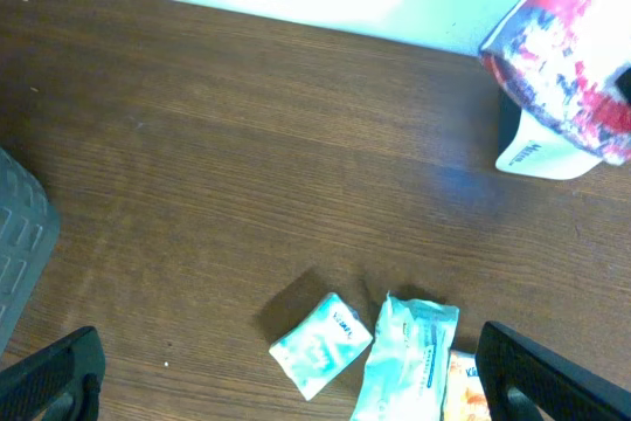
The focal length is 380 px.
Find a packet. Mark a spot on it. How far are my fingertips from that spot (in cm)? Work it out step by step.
Where the fingertips would meet: pixel (288, 345), depth ≈ 9.5 cm
Packet: pixel (319, 349), depth ≈ 31.6 cm
Forward = object depth − fingertip depth = 31.6 − 9.5 = 22.1 cm
Right of the fingertips ≈ 2.3 cm
Down from the fingertips ≈ 8.1 cm
Straight-line distance = √(forward² + right² + down²) = √(22.1² + 2.3² + 8.1²) = 23.6 cm
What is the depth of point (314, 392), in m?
0.310
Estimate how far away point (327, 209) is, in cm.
38.4
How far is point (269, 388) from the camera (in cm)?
33.3
